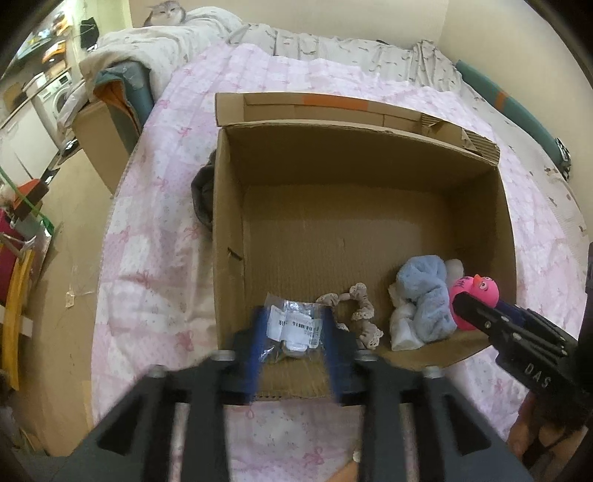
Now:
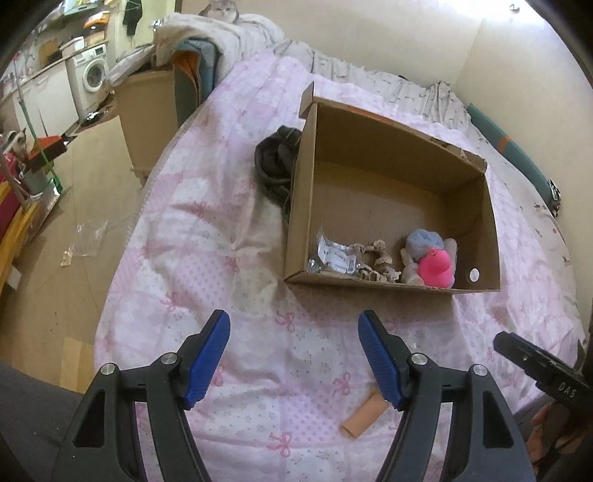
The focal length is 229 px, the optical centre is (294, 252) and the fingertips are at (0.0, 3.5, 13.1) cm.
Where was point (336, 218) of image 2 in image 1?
[296, 263]
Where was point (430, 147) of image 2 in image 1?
[415, 144]
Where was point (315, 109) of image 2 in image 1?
[222, 138]
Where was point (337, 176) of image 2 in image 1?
[292, 203]
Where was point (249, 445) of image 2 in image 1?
out of view
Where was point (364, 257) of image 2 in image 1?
[338, 308]
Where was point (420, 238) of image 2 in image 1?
[414, 273]
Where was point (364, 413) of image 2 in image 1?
[341, 477]
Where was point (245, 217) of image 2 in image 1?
[191, 281]
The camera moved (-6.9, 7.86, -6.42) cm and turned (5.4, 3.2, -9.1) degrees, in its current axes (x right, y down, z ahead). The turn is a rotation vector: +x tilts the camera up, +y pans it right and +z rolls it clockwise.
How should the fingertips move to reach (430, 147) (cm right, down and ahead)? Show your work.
Same point in image 1: (415, 144)
Lens distortion: too large to triangulate
Depth by eye ~ 23.7 cm
Right of the camera ~ 17.8 cm
Down from the camera ~ -13.6 cm
From the fingertips = (right, down, depth) - fingertips = (17.8, -13.6, 23.7) - (0.0, 3.5, 13.1) = (17.8, -17.1, 10.6) cm
Between the fingers? no
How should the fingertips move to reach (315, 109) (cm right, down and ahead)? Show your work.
Same point in image 1: (222, 138)
Lens distortion: too large to triangulate
Depth by eye ~ 20.4 cm
Right of the camera ~ 2.2 cm
Down from the camera ~ -14.9 cm
From the fingertips = (right, down, depth) - fingertips = (2.2, -14.9, 20.4) - (0.0, 3.5, 13.1) = (2.2, -18.4, 7.3) cm
Between the fingers? no
